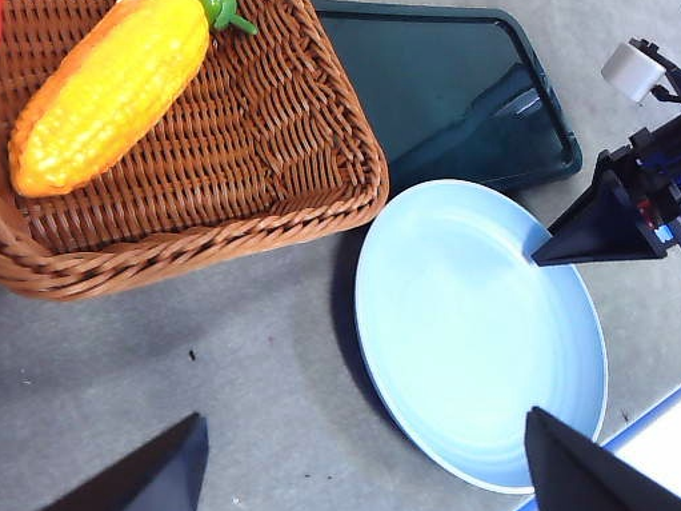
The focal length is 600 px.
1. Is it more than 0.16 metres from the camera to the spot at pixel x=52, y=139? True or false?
True
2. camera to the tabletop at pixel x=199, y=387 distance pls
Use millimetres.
300 millimetres
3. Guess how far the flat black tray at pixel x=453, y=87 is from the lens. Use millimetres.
481 millimetres
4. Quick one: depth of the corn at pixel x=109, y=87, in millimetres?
273 millimetres
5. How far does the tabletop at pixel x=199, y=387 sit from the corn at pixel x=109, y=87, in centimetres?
14.4 centimetres
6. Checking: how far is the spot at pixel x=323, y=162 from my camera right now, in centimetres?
34.0 centimetres
